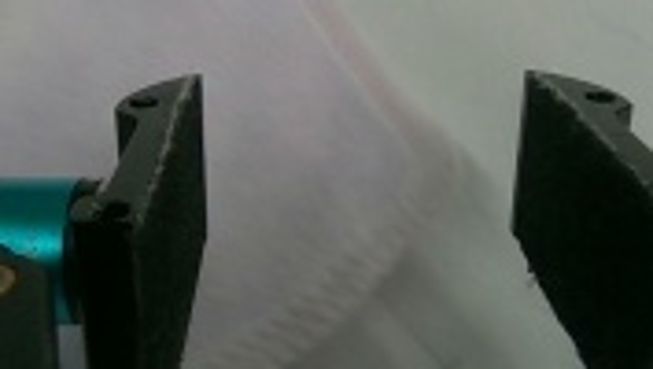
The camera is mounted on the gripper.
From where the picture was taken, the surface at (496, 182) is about 5.0 inches away.
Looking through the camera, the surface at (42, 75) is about 5.4 inches away.
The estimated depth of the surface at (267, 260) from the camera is 4.9 inches.
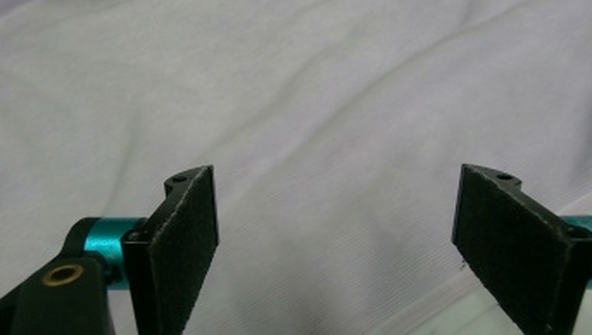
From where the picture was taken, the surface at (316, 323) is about 5.2 inches away.
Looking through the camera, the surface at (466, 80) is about 7.4 inches away.
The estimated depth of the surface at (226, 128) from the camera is 7.4 inches.
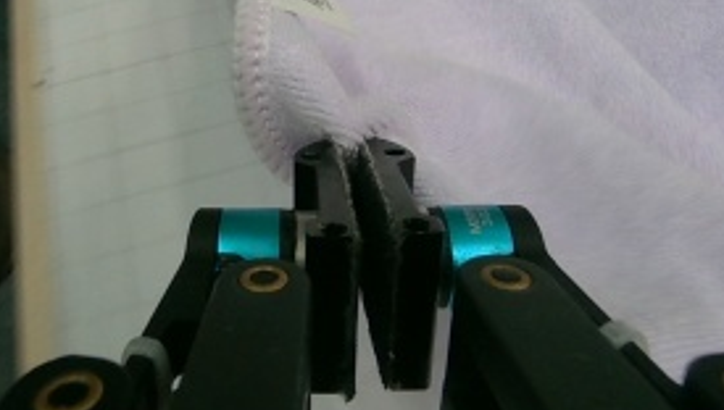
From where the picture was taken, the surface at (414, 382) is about 3.4 inches away.
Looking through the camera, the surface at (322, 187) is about 3.7 inches away.
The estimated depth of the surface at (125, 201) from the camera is 7.2 inches.
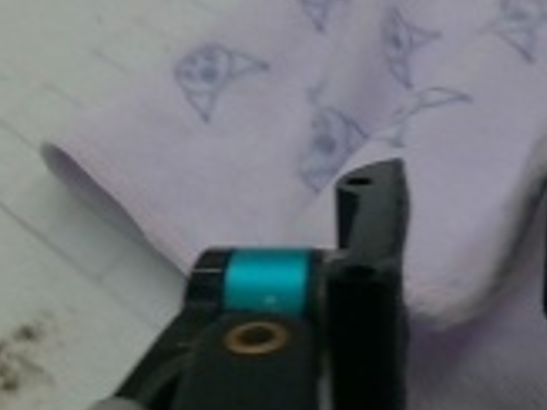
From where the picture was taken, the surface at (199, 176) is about 8.5 inches away.
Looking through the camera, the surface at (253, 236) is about 7.9 inches away.
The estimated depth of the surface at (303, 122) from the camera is 8.7 inches.
